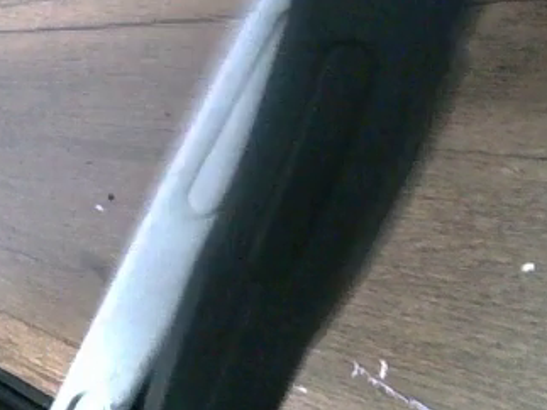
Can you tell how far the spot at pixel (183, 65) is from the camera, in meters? I'd estimate 0.188 m.
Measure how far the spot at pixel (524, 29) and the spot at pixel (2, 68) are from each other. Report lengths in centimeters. Roughly 19.2 cm in a straight line.
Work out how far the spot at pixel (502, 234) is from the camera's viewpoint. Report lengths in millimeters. The depth is 148 mm.
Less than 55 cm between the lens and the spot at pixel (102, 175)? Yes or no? Yes.
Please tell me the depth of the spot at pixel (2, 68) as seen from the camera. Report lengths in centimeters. The depth is 24.7 cm.
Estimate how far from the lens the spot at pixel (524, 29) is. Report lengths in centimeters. The depth is 13.1 cm.
